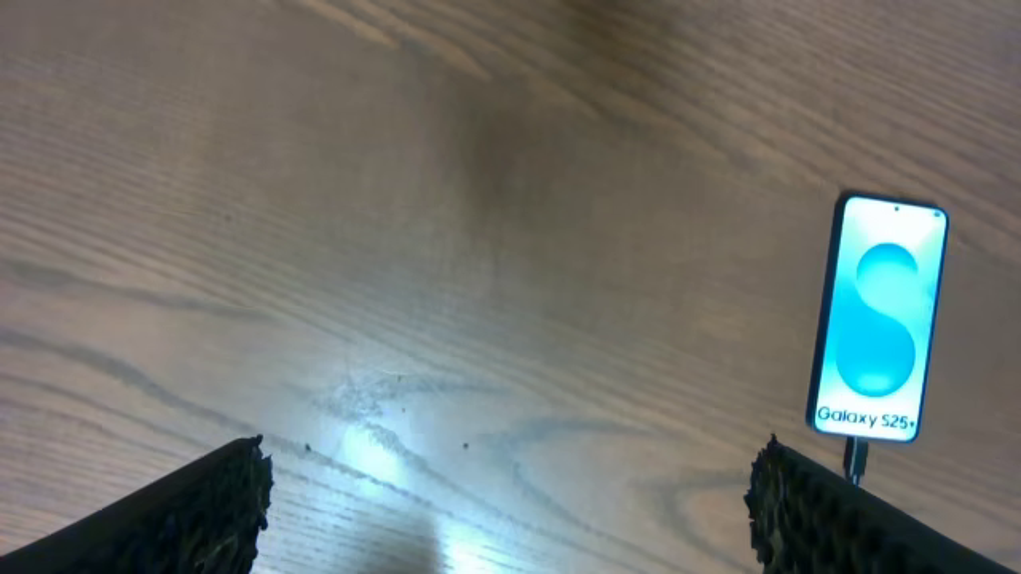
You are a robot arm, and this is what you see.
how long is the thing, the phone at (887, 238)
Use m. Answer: 0.157 m.
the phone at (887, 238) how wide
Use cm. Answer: 7.7 cm.
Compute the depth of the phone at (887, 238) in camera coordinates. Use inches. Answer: 13.2 in.
